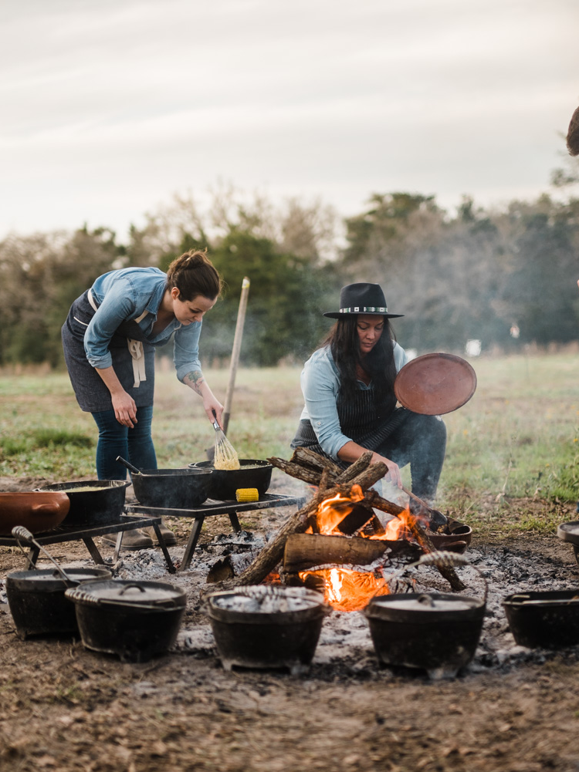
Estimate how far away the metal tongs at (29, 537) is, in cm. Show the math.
Opposite edges: (14, 526), (74, 581)
Real size ≈ 35.6 cm
Size in pixels = √((74 - 14)² + (581 - 526)²) = 81 px
Focal length ≈ 810 px
Distance = focal length · real size / size in pixels = 810 · 35.6 / 81 = 356.0 cm
